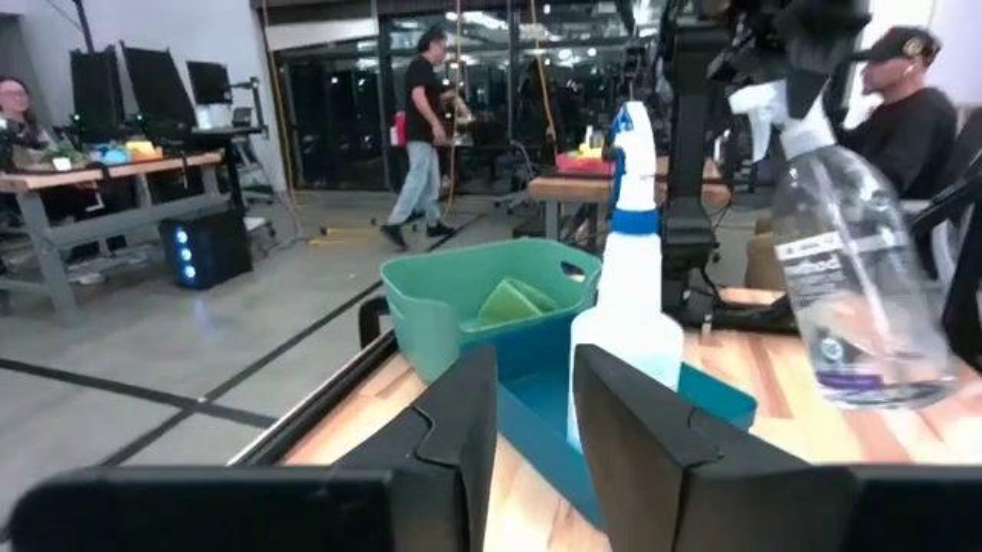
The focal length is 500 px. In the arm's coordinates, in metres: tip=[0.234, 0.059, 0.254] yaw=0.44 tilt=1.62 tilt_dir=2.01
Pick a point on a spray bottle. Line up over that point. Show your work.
Spray bottle: pixel (881, 358)
Where the gripper would land: below the image
Offset right in the image ≈ 0.261 m
Offset up in the image ≈ 0.220 m
Image right, in the arm's axes = (cos(yaw), sin(yaw)) = (cos(0.44), sin(0.44)) = (0.905, 0.426)
Image up, in the arm's axes = (-sin(yaw), cos(yaw)) = (-0.426, 0.905)
Move = offset right · image right + offset up · image up = 0.261 · (0.905, 0.426) + 0.220 · (-0.426, 0.905) = (0.142, 0.310) m
Target = tip + move = (0.234, 0.059) + (0.142, 0.310) = (0.376, 0.369) m
Length of the move = √(0.142² + 0.310²) = 0.341 m
Already lined up (within 0.02 m)? 0.341 ≥ 0.02, so no
